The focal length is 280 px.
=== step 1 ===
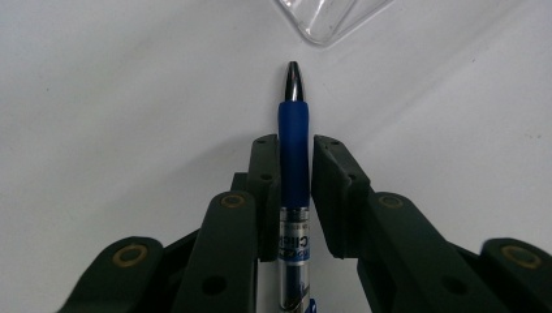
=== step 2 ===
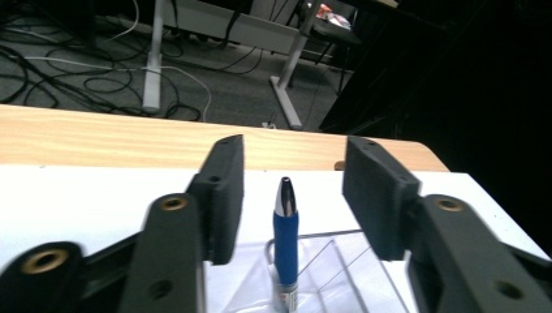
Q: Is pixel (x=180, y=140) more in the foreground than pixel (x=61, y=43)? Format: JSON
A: {"result": true}
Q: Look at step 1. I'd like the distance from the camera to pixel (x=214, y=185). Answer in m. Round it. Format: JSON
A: {"result_m": 0.11}
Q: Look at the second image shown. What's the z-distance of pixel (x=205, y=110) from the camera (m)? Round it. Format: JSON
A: {"result_m": 1.40}
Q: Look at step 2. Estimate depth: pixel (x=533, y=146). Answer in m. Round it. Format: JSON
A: {"result_m": 0.94}
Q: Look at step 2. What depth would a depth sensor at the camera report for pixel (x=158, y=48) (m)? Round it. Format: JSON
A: {"result_m": 1.40}
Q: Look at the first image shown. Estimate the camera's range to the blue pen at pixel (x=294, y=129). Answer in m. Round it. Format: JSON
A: {"result_m": 0.09}
